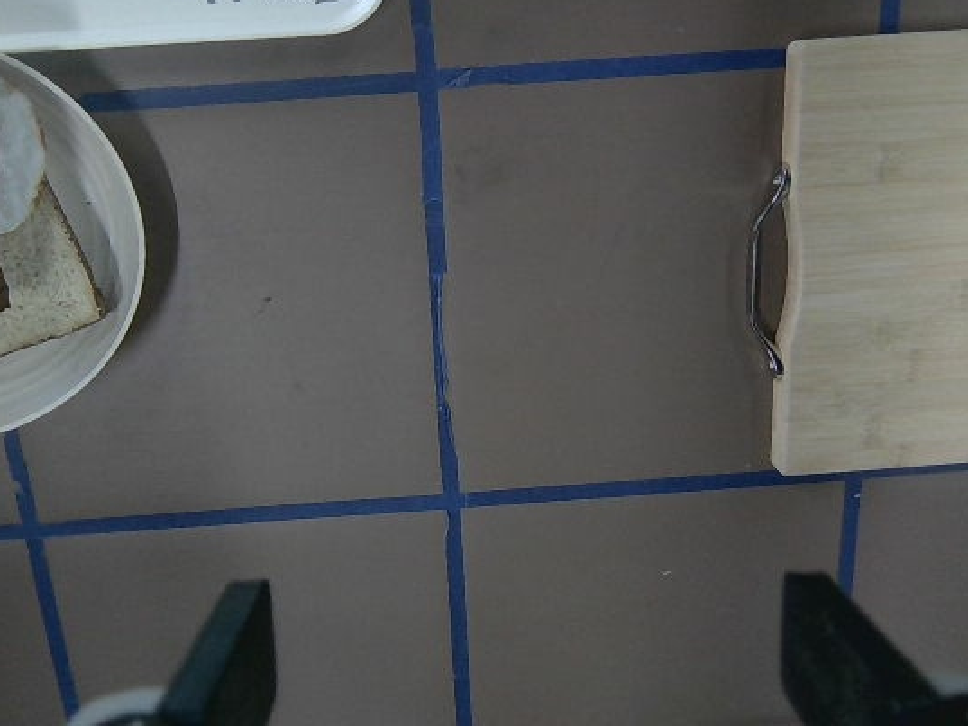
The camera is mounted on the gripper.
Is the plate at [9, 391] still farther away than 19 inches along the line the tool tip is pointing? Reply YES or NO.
NO

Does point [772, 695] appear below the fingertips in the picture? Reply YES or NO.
YES

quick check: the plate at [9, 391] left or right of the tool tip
left

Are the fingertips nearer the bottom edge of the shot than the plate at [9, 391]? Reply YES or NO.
YES

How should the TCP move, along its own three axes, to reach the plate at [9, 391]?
left: 9.9 inches, down: 1.0 inches, forward: 11.1 inches

